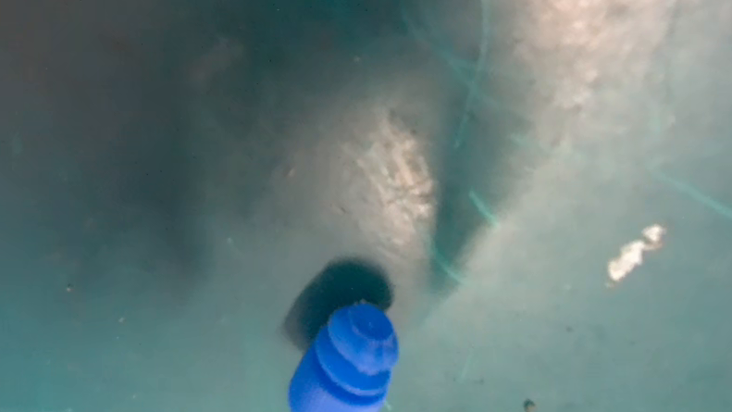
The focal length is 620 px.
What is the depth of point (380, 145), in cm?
9.3
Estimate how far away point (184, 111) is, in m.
0.093
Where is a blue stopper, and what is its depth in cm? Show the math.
Location: (341, 380)
Endpoints: (304, 354), (386, 394)
Size in the image = sqrt((386 - 304)^2 + (394 - 354)^2) = 91 px
Real size: about 1.4 cm
Distance from the camera = focal length * real size / size in the image = 620 * 1.4 / 91 = 9.5 cm
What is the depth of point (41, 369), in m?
0.126
